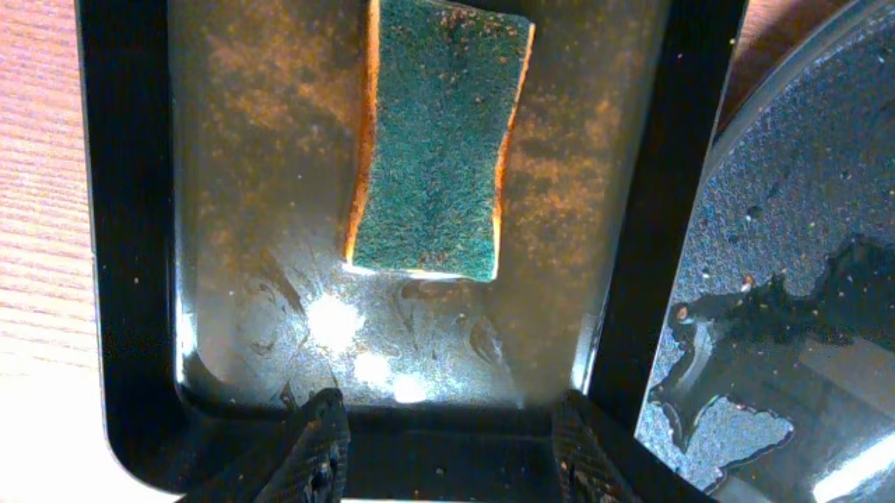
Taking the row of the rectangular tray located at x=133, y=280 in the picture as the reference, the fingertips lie below it.
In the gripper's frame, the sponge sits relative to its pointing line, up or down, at 4.0cm up.
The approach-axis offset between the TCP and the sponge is 7.8cm.
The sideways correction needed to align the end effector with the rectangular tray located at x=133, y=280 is 10.8cm to the left.
